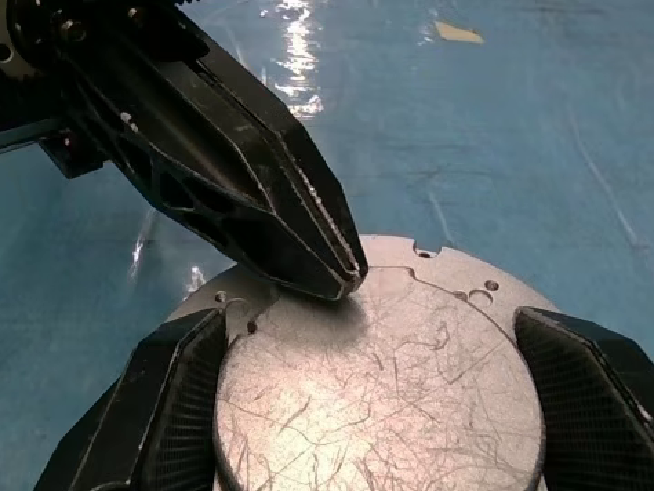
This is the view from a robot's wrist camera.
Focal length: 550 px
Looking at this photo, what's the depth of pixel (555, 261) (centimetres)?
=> Somewhere near 18.8 centimetres.
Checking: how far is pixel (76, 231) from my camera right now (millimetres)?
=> Close to 177 millimetres.
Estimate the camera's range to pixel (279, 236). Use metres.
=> Its depth is about 0.093 metres.
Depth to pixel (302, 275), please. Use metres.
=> Estimated at 0.094 metres.
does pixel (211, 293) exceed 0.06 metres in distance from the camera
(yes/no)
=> yes
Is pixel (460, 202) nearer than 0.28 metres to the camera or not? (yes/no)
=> yes
